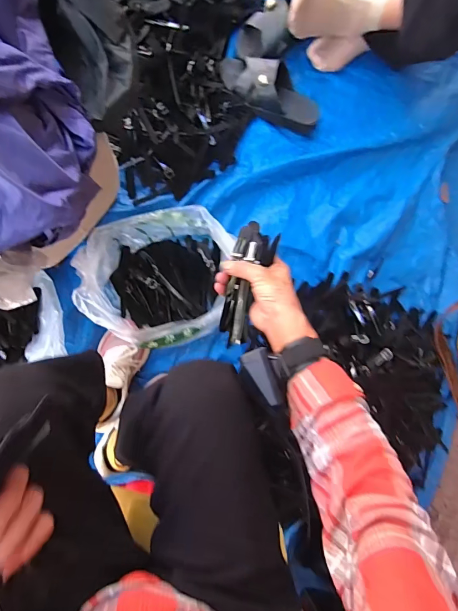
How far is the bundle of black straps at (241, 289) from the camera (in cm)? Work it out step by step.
Opposite edges: (265, 235), (228, 346)
Physical size ~ 15.4 cm
Size in the image = sqrt((265 - 228)**2 + (346 - 235)**2) = 117 px
Focal length ~ 350 px
Depth = focal length * physical size / size in the image = 350 * 15.4 / 117 = 46.1 cm
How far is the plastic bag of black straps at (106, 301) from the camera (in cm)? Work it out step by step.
Opposite edges: (73, 257), (230, 255)
Physical size ~ 30.5 cm
Size in the image = sqrt((230 - 73)**2 + (257 - 255)**2) = 157 px
Depth = focal length * physical size / size in the image = 350 * 30.5 / 157 = 68.0 cm
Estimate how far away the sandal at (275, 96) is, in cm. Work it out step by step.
Opposite edges: (228, 58), (309, 135)
Physical size ~ 23.2 cm
Size in the image = sqrt((309 - 228)**2 + (135 - 58)**2) = 112 px
Depth = focal length * physical size / size in the image = 350 * 23.2 / 112 = 72.5 cm
